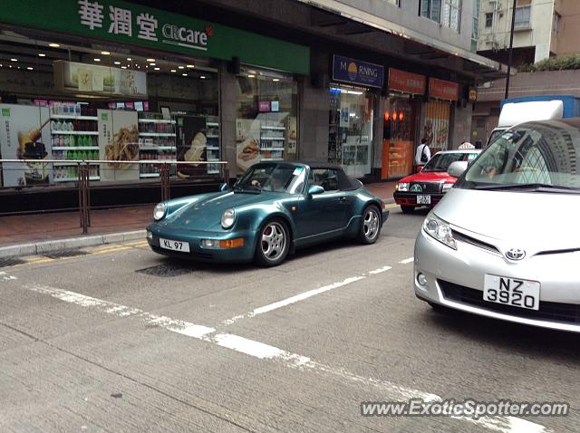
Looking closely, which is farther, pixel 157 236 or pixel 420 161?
pixel 420 161

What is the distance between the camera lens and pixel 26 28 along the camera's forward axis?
1000cm

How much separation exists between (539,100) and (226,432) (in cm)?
1336

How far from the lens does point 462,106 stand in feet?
88.0

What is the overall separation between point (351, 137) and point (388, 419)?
1706 cm

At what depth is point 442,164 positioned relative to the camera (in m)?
12.0

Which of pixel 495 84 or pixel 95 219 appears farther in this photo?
pixel 495 84

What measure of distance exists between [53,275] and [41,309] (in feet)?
4.74

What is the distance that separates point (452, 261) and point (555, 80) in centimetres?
4251

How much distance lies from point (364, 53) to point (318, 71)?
9.26 ft

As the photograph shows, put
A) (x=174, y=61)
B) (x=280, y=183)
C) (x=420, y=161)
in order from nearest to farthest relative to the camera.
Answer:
1. (x=280, y=183)
2. (x=174, y=61)
3. (x=420, y=161)

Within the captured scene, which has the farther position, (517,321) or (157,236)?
(157,236)

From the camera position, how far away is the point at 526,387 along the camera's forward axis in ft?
10.9

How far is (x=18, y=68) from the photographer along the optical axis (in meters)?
10.6

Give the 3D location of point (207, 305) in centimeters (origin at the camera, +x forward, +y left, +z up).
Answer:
(503, 80, -87)

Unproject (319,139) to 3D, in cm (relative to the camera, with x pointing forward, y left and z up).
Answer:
(1759, -100, 261)

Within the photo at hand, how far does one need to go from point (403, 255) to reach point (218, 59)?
28.1 ft

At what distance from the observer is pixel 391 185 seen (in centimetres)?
1988

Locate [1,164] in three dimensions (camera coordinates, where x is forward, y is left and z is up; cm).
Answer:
(887, 495, 89)

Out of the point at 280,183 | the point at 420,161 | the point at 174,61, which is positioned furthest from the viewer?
the point at 420,161

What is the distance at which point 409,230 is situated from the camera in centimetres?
977

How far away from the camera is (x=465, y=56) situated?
2061 centimetres

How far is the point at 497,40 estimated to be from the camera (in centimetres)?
4488
